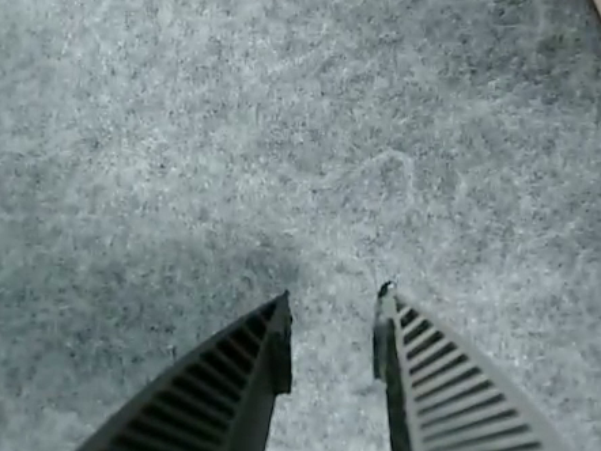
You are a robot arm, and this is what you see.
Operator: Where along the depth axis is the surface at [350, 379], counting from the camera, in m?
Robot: It's roughly 0.155 metres from the lens.
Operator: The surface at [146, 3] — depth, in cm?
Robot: Around 17.5 centimetres.
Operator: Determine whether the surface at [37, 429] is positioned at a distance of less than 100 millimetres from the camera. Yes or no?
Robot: no
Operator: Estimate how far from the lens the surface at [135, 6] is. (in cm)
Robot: About 17.5 centimetres.
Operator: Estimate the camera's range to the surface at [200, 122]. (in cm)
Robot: 16.9 centimetres or so.
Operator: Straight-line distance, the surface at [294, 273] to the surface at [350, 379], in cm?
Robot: Looks like 3.0 centimetres.
